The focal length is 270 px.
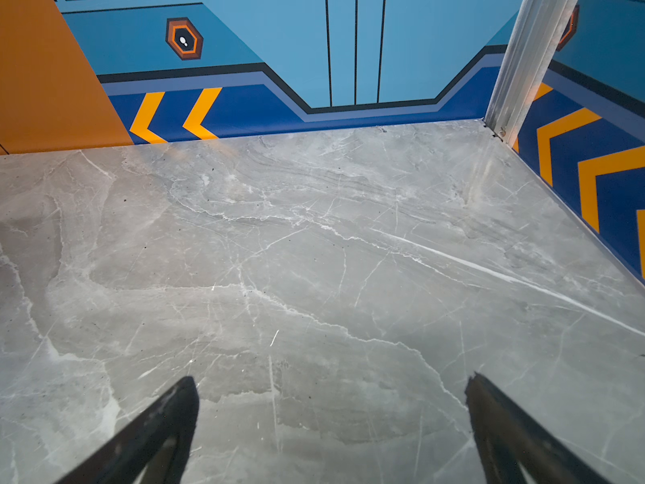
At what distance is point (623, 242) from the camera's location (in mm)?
273

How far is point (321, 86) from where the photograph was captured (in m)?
0.40

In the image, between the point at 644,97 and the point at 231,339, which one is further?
the point at 644,97

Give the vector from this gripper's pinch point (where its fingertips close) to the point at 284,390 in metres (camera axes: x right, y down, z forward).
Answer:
(-0.027, 0.040, 0.080)

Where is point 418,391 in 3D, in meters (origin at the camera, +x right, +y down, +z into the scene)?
(0.060, 0.087, 0.168)

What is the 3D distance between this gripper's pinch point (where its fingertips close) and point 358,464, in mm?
85

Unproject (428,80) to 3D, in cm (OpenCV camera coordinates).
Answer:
(15.9, -22.8, 39.4)

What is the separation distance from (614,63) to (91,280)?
54.2 centimetres

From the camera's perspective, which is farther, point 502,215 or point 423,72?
point 423,72

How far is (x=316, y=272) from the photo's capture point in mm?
233

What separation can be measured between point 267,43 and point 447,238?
12.94 inches

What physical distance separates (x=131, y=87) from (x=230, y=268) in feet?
1.09

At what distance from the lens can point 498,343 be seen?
183mm

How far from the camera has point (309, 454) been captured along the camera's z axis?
0.15 m

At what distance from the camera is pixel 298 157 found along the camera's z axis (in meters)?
0.36

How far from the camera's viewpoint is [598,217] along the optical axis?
298mm

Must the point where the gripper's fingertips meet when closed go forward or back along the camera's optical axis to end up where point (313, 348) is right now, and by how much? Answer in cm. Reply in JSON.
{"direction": "forward", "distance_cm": 9.6}

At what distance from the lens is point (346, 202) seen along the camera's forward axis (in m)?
0.29

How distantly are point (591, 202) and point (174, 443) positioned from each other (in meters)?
0.43

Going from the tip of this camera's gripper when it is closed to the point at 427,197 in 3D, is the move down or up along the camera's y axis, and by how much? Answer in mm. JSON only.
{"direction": "up", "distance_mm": 93}

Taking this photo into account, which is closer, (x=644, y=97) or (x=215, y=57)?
(x=644, y=97)

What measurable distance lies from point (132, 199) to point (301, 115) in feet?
0.84

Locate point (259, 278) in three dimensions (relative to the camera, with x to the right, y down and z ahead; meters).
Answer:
(-0.053, 0.028, 0.233)

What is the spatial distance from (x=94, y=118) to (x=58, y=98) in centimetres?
4.4

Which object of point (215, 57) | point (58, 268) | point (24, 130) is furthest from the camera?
point (24, 130)

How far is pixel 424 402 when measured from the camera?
0.17 meters

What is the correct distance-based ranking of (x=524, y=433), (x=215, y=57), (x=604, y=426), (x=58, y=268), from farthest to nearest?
(x=215, y=57) > (x=58, y=268) > (x=604, y=426) > (x=524, y=433)
